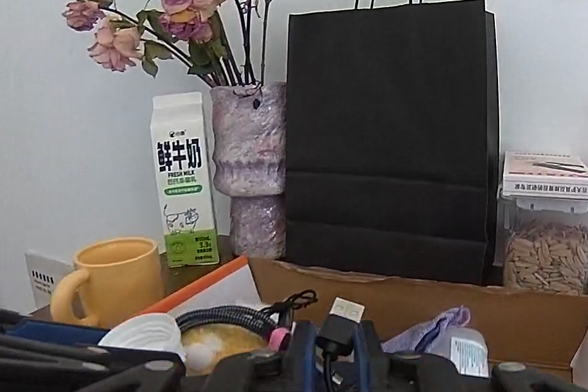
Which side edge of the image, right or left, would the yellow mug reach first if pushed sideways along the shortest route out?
left
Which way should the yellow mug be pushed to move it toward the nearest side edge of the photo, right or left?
left
